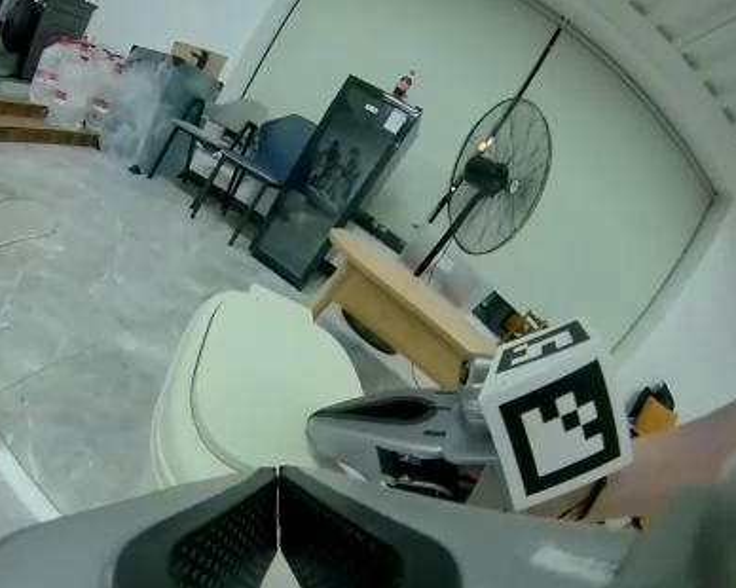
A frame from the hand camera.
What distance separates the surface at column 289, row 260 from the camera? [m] Depth: 1.48 m.
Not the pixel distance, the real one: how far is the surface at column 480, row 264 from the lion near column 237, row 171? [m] I can't spot any lion.
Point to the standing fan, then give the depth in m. column 503, row 175, 1.41 m
